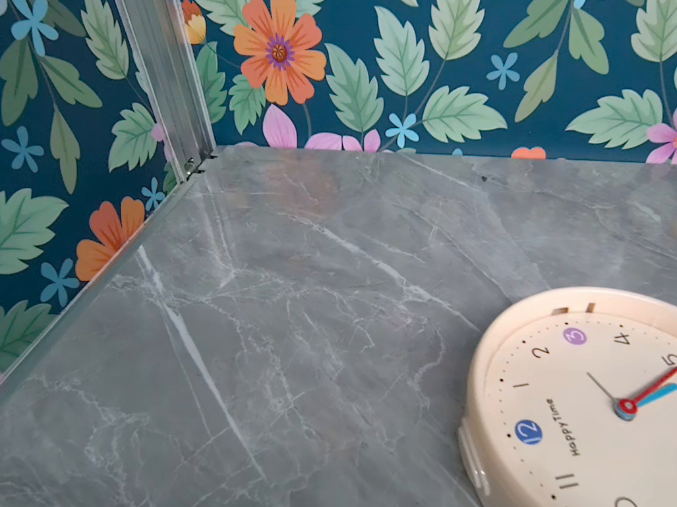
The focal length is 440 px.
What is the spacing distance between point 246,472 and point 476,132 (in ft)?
1.16

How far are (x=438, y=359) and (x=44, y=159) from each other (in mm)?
303

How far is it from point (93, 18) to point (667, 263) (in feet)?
1.48

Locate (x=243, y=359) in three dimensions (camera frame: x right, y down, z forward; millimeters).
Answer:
(-52, 56, 246)

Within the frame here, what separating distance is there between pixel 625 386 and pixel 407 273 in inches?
5.67

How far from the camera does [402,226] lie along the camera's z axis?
1.097 feet

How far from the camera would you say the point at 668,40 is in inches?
13.79

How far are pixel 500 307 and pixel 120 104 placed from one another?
342mm

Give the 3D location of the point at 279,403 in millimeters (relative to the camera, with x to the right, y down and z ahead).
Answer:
(-29, 71, 221)

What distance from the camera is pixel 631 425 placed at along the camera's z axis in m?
0.16

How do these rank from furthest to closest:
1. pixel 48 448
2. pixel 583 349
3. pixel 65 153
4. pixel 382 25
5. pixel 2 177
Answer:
1. pixel 382 25
2. pixel 65 153
3. pixel 2 177
4. pixel 48 448
5. pixel 583 349

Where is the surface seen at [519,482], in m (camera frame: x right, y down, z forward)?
(0.065, 0.077, 0.146)

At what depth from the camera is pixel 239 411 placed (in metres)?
0.22

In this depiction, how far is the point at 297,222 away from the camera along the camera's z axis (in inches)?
13.81

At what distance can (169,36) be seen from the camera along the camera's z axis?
441 mm

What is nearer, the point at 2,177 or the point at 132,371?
the point at 132,371

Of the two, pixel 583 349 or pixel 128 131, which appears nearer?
pixel 583 349

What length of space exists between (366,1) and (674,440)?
14.91 inches

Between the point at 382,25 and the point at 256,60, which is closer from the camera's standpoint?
the point at 382,25

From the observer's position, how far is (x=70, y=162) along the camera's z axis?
0.36 metres

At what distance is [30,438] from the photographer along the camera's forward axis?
0.735ft

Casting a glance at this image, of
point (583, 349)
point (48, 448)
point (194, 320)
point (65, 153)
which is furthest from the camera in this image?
point (65, 153)

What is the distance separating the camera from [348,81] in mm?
438
